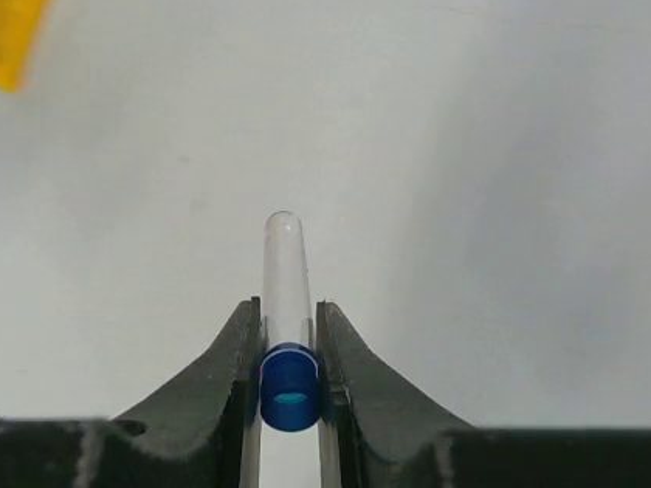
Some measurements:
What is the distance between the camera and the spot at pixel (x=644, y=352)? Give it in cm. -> Close to 30.4 cm.
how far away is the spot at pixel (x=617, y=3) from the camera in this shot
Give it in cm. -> Roughly 33.1 cm.
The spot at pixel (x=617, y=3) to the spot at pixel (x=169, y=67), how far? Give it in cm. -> It comes to 29.7 cm.
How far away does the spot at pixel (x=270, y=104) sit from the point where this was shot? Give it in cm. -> Maybe 40.8 cm.
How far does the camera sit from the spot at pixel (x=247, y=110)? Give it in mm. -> I'd say 415 mm.
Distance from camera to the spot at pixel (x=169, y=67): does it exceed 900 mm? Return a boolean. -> false
